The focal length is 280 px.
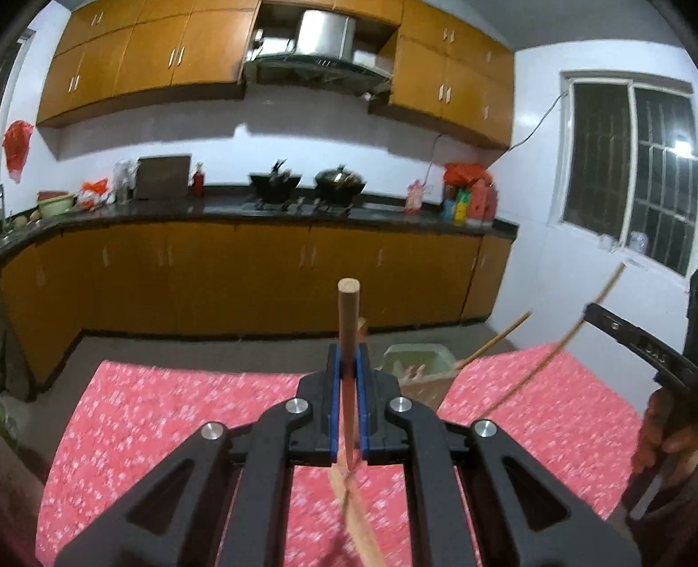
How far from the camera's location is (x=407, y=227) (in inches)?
60.78

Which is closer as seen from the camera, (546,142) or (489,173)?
(546,142)

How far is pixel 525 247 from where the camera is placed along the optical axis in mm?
1755

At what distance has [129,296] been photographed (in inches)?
46.39

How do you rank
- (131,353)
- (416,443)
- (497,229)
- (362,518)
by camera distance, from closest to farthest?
1. (416,443)
2. (362,518)
3. (131,353)
4. (497,229)

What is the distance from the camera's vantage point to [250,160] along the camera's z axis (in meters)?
1.632

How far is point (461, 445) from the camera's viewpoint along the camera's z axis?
6.5cm

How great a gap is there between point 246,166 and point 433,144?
57.62 inches

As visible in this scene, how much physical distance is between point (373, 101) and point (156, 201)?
1.628m

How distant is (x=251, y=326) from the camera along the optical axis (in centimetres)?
149.4

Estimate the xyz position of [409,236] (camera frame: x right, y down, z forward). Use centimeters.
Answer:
(35.4, -27.4, 157.1)

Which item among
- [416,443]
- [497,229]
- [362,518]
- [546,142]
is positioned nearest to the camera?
[416,443]

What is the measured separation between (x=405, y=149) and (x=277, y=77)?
1.103m

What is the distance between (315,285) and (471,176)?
1.497 m

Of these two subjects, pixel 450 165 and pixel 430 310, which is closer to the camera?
pixel 430 310

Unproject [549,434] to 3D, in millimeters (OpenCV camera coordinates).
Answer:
(389, 292, 363)

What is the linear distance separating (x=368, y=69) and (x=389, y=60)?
0.327 meters

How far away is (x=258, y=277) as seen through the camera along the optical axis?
139.3cm

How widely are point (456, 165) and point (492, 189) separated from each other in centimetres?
36.4

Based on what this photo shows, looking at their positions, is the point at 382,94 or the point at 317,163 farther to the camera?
the point at 317,163

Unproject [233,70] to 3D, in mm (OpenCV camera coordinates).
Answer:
(-634, -1173, 1070)

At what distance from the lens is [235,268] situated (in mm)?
1333

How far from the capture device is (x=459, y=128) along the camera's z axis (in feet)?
5.488
